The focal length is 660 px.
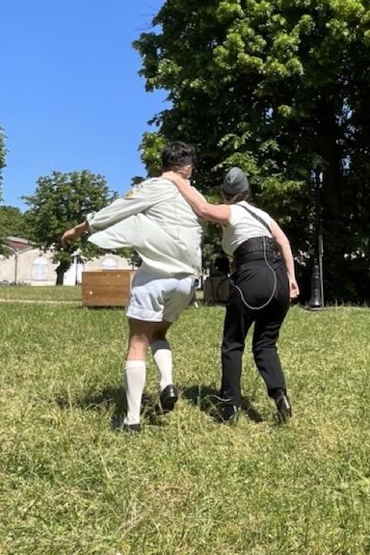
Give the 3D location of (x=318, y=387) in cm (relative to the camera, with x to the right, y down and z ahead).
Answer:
(116, 95, 569)

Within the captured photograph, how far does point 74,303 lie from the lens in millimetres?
20145

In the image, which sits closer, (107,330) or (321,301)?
(107,330)

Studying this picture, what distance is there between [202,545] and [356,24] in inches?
673

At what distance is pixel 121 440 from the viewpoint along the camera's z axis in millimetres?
4075

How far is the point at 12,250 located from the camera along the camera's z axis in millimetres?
75025

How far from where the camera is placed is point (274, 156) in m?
19.1

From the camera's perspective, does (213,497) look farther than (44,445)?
No

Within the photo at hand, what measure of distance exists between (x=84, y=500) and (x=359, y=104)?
19.5 meters

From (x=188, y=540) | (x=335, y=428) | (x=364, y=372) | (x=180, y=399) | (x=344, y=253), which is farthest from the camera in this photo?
(x=344, y=253)

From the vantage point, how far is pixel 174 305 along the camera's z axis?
4.51 m

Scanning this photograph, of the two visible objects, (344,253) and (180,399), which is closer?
(180,399)

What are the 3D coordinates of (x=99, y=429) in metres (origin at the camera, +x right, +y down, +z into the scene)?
(-0.54, 0.97, 4.34)

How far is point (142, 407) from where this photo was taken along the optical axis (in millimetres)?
4987

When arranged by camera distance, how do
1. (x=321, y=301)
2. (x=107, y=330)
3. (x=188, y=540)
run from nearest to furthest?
(x=188, y=540) → (x=107, y=330) → (x=321, y=301)

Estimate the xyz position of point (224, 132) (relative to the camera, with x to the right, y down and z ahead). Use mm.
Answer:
(1177, -4370, 19679)

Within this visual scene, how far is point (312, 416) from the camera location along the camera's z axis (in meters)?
4.64

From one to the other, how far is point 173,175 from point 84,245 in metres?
61.6

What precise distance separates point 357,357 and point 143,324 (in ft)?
11.9

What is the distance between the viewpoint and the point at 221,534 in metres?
2.81

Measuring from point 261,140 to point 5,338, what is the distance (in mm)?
11754

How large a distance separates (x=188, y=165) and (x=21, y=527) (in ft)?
8.51

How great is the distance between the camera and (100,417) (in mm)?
4585
